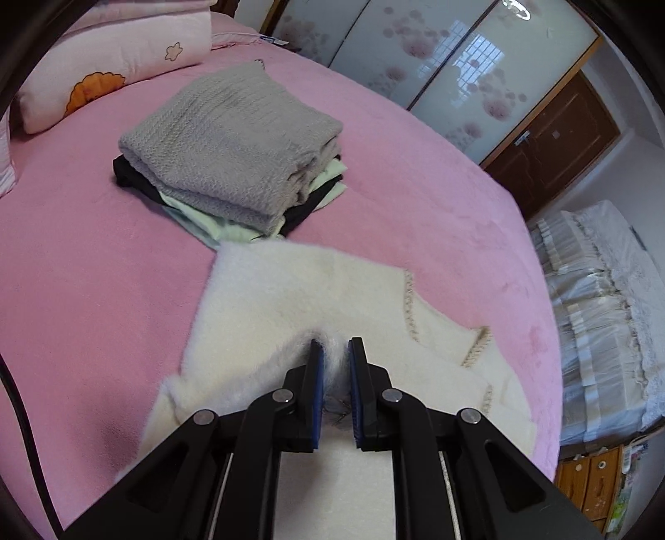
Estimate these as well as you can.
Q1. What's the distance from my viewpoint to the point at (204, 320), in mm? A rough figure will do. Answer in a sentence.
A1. The camera is 210 mm from the point at (204, 320).

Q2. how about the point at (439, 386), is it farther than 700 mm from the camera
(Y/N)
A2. N

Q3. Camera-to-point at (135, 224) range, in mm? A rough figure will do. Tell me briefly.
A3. 237 mm from the camera.

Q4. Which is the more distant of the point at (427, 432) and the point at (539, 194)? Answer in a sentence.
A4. That's the point at (539, 194).

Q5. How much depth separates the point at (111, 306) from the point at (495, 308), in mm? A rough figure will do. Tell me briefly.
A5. by 277 mm

